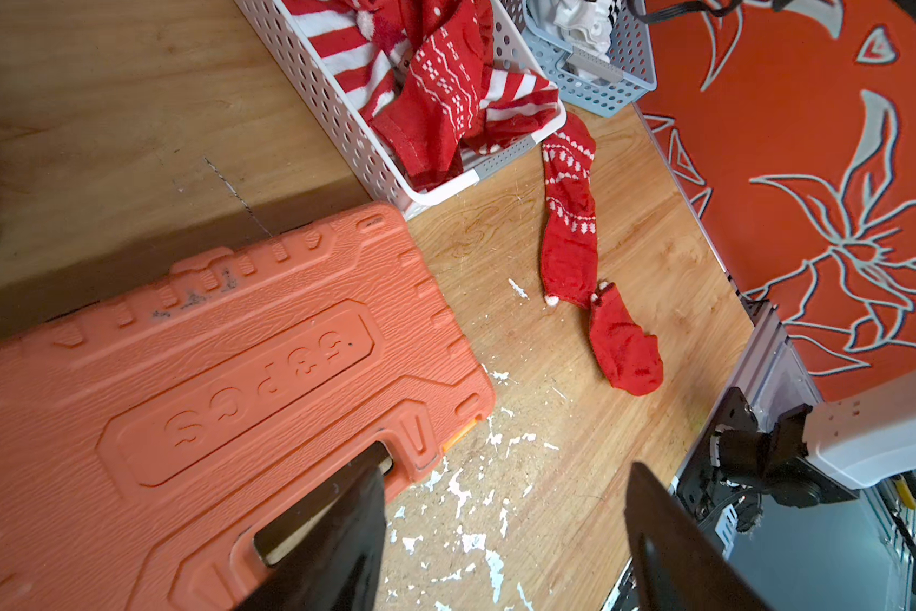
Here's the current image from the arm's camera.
Which side of the red patterned sock seen at <570, 235> do I put my fingers on to slide it closer to the gripper, left or right, in the camera view? Right
Nudging the red patterned sock seen at <570, 235> sideways with fingers on its right side in the camera's view: toward the gripper or away from the gripper? Toward the gripper
